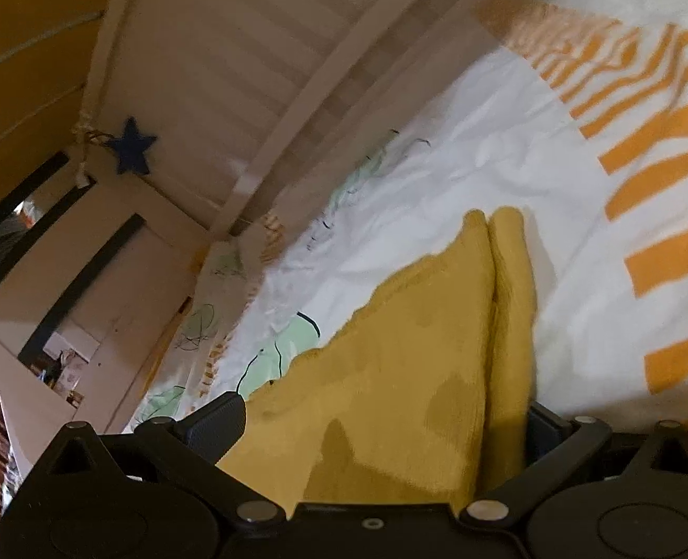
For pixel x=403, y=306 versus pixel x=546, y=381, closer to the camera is pixel x=546, y=381.
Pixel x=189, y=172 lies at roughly 130.9 cm from the camera.
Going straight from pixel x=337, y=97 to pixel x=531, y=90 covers 82.5 cm.
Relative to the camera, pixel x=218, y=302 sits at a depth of 100.9 cm.
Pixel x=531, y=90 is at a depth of 24.4 cm.
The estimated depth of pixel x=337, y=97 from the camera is 97.5 cm.
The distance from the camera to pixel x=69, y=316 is 105.1 cm.
